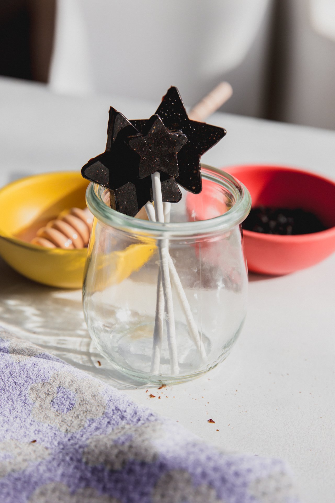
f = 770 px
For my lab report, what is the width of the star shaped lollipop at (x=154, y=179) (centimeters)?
Around 5.6 cm, I'd say.
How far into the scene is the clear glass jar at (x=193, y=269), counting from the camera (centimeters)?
Approximately 39.5 cm.
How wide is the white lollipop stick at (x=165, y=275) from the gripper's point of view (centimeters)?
Somewhere near 0.4 cm.
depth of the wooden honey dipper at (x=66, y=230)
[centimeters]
About 49.2 cm from the camera.
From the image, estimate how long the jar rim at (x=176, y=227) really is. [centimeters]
It comes to about 7.3 cm.
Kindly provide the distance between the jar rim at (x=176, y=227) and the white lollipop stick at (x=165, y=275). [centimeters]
I'd say 3.4 cm.
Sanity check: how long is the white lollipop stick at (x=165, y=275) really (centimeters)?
Approximately 10.0 cm.
